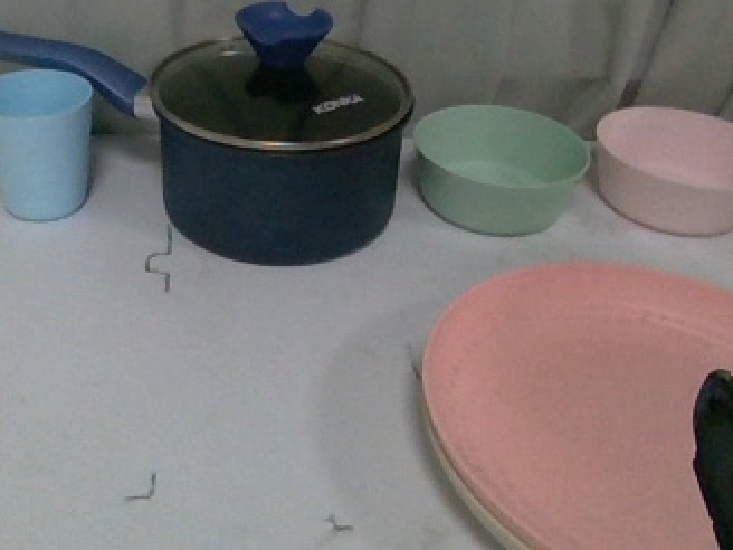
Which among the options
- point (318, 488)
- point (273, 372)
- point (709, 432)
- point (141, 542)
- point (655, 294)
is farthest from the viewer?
point (655, 294)

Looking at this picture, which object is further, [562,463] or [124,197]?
[124,197]

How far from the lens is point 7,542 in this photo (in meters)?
0.38

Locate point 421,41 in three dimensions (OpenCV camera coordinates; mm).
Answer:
(39, -168, 642)

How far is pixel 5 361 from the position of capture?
0.47m

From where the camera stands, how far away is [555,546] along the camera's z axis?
374 millimetres

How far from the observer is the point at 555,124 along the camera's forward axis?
0.66 metres

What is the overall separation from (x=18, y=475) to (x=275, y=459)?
12.1 cm

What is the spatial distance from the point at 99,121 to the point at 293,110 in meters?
0.22

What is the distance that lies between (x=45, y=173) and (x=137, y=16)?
13.7cm

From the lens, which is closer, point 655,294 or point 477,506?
point 477,506

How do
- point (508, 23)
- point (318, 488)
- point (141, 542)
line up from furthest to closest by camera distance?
point (508, 23) → point (318, 488) → point (141, 542)

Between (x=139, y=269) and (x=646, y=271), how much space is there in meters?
0.30

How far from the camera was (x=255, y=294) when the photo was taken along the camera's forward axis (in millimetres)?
537

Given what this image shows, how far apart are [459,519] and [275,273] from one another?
7.98 inches

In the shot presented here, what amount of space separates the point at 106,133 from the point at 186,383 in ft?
0.97

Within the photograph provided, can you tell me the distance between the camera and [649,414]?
1.552ft

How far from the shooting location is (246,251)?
1.813ft

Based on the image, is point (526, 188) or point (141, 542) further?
point (526, 188)

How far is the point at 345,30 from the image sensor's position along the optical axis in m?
0.63

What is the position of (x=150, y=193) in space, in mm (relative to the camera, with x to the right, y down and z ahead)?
(-153, -58, 619)

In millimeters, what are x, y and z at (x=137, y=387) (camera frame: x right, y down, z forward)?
(-120, 59, 461)

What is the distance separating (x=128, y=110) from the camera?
0.58 meters
